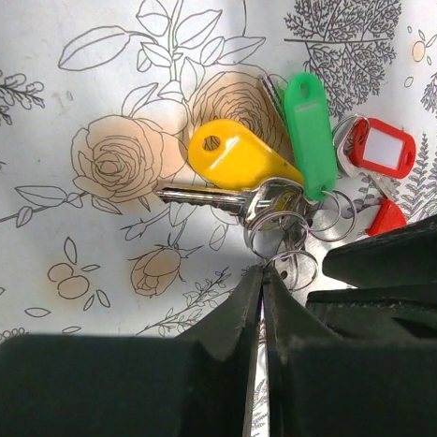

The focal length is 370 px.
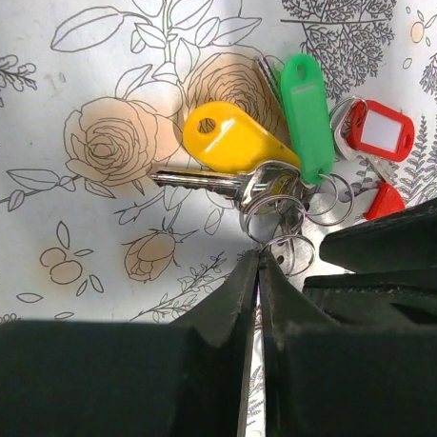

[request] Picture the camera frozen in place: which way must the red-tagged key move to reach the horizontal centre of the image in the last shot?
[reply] Left.
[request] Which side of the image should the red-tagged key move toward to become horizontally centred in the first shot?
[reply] Left.
